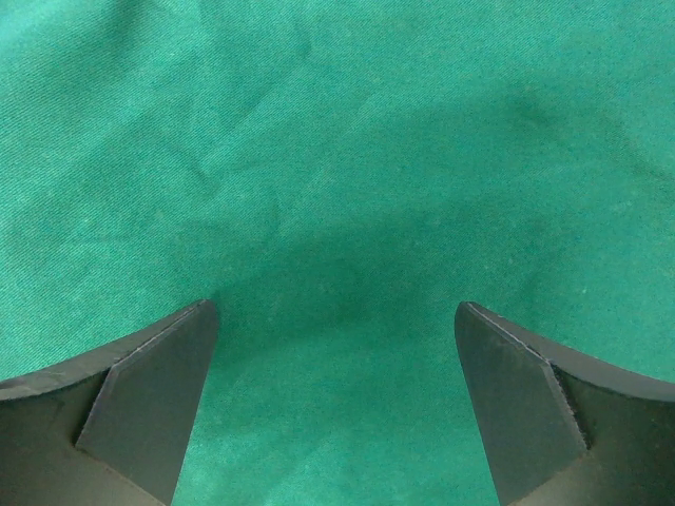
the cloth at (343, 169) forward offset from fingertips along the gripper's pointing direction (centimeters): 5
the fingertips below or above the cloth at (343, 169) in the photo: below
